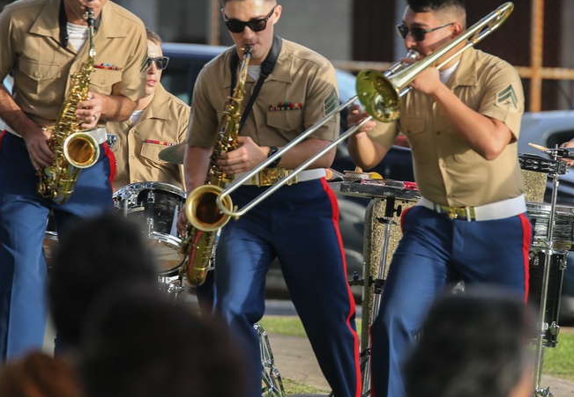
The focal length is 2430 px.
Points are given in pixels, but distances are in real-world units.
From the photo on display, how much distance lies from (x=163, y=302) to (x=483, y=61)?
549 cm

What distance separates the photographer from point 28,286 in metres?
10.2

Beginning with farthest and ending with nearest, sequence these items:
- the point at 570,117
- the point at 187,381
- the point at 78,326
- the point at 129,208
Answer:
the point at 570,117
the point at 129,208
the point at 78,326
the point at 187,381

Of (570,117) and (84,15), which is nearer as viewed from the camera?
(84,15)

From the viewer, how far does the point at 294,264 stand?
397 inches

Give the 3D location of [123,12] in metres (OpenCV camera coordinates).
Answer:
(-0.74, -0.84, 10.94)

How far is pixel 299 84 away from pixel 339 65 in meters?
14.9

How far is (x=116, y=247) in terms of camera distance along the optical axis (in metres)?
6.05

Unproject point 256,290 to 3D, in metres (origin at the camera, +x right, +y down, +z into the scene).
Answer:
(-0.13, 0.38, 10.12)

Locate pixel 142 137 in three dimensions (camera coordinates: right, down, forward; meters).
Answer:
(-0.86, -0.36, 14.35)

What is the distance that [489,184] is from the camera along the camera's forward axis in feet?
31.6

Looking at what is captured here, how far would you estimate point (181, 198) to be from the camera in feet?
40.4

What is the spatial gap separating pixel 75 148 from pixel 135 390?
247 inches

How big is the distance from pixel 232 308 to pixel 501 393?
5450mm

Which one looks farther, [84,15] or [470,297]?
[84,15]

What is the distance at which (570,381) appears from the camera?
15479 millimetres

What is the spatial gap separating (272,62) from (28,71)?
1.09 metres

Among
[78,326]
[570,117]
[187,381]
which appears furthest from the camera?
[570,117]

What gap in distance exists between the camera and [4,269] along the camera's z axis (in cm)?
1026

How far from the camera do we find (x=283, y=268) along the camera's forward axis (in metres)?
10.2

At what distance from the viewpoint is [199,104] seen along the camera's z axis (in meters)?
10.7

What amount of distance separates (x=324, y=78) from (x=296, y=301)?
958 millimetres
